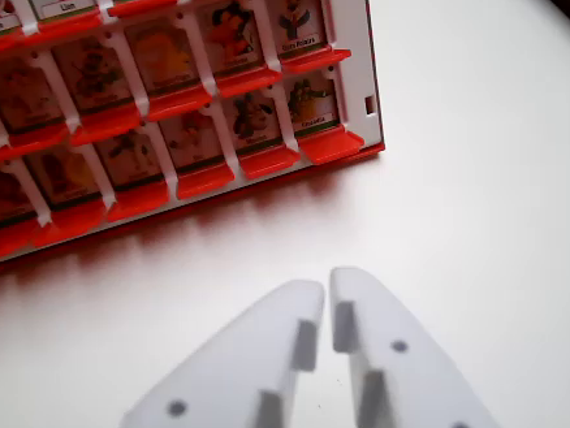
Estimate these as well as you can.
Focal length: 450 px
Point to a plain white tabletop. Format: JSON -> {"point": [535, 236]}
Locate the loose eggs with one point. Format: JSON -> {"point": null}
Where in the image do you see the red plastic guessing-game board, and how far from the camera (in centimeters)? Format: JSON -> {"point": [119, 203], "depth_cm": 22}
